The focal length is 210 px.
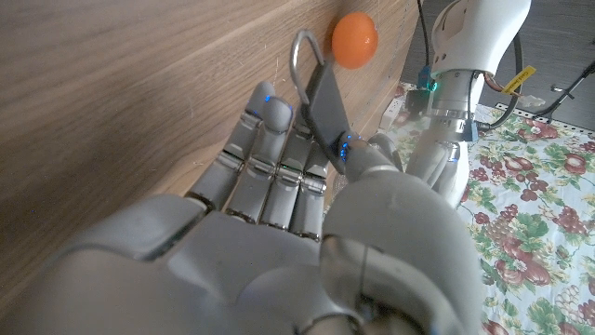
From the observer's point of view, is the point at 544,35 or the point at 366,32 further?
the point at 544,35

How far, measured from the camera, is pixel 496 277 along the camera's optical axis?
593mm

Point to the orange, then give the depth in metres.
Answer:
[354, 39], 0.304 metres

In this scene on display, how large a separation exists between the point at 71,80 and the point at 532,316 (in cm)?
93.1

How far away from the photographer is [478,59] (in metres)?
0.253

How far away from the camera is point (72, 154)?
0.458ft

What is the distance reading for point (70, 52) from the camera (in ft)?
0.399

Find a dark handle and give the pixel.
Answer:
(323,102)

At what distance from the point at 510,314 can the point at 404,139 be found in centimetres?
63.2

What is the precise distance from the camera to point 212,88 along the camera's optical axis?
205 millimetres

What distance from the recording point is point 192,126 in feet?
0.669

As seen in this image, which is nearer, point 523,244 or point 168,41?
point 168,41

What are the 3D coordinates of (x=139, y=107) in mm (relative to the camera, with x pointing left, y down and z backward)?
(125, -48, -161)

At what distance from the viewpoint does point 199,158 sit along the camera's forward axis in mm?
225

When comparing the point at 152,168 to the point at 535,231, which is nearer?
the point at 152,168

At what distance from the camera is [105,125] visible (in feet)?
0.486

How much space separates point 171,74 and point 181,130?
46 millimetres

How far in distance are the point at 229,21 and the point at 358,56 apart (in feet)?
0.665

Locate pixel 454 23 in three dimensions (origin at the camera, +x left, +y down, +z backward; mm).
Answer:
(-199, -182, -271)
